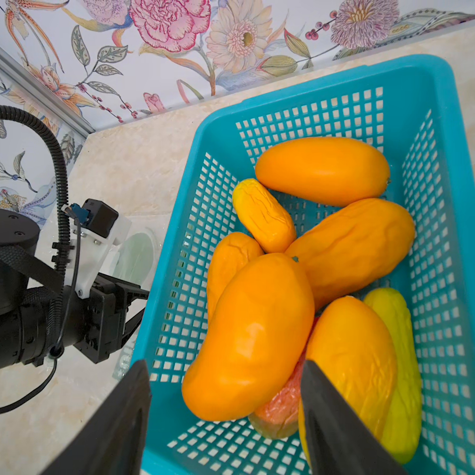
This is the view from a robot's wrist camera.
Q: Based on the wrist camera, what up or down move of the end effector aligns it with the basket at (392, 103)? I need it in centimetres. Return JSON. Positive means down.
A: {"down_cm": -7.3}
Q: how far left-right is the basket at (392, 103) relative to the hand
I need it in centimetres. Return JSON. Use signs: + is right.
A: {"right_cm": 16.7}
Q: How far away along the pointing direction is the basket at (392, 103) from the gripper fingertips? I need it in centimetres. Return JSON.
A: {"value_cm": 23.8}
